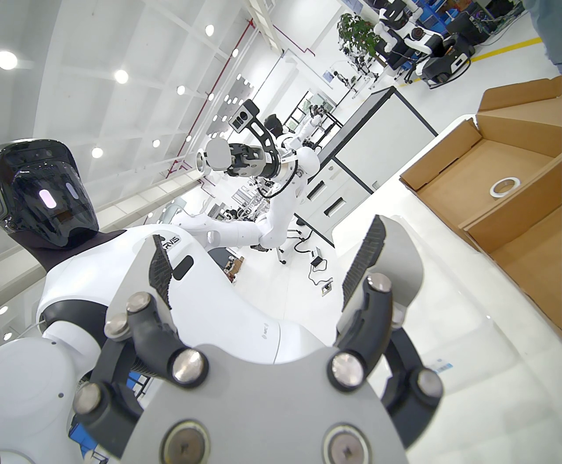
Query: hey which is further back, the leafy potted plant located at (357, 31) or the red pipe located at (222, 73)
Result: the red pipe
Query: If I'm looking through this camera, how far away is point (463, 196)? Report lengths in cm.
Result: about 44.4 centimetres
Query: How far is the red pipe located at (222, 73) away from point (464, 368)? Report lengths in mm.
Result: about 6693 millimetres
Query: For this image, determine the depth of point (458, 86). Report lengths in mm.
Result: about 2258 millimetres
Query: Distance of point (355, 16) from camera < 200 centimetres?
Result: no
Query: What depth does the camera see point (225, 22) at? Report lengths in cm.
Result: about 423.2 centimetres
